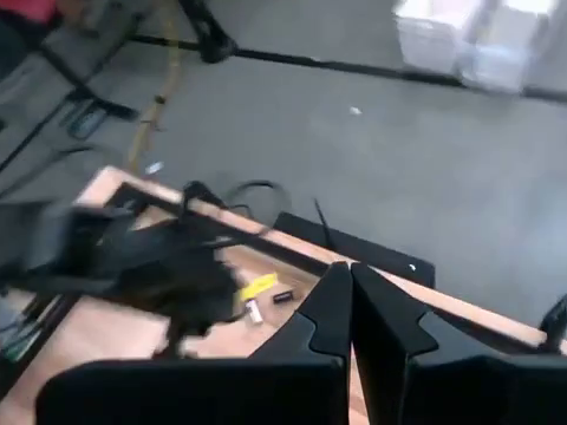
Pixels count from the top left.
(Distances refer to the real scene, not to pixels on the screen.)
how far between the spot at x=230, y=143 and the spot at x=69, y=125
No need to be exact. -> about 1.2 m
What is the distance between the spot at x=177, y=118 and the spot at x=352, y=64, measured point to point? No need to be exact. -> about 1.1 m
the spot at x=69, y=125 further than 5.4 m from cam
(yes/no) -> no
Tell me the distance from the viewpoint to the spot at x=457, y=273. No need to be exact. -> about 1.4 m
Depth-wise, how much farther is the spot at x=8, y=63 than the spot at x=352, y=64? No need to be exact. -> about 0.9 m
